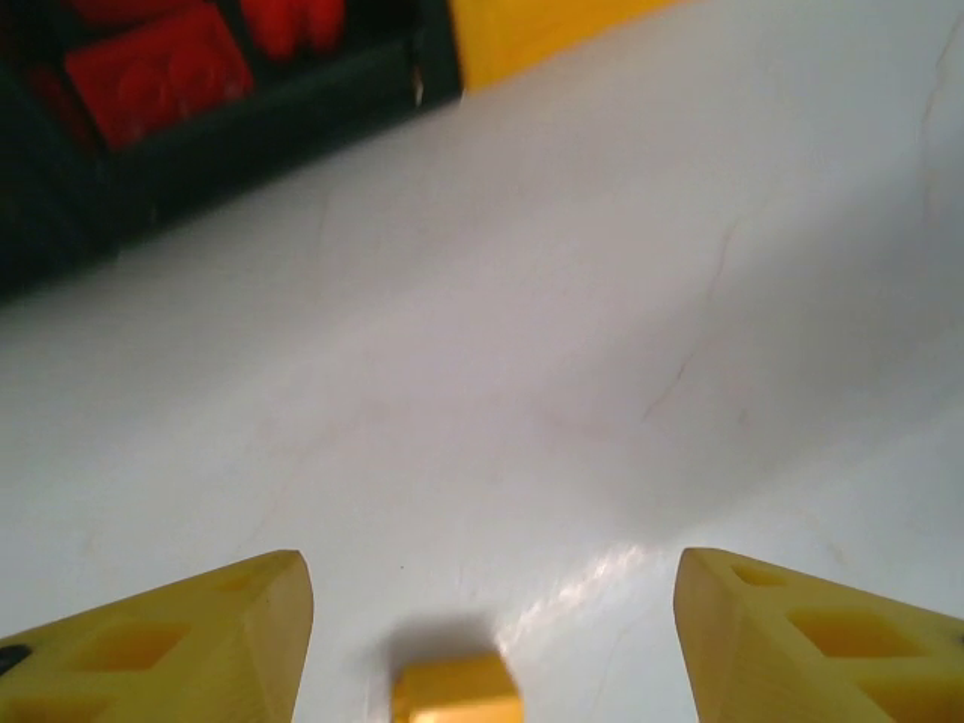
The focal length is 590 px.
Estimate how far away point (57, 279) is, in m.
0.17
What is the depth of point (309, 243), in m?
0.22
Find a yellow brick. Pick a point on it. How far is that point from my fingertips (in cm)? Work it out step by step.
Where the fingertips would meet: at (492, 581), depth ≈ 9.4 cm
Yellow brick: at (457, 690), depth ≈ 20.0 cm
Forward = object depth − fingertip depth = 20.0 − 9.4 = 10.6 cm
Right of the fingertips ≈ -1.0 cm
Down from the fingertips ≈ 7.8 cm
Distance = √(forward² + right² + down²) = √(10.6² + (-1.0)² + 7.8²) = 13.2 cm
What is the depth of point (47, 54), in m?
0.18
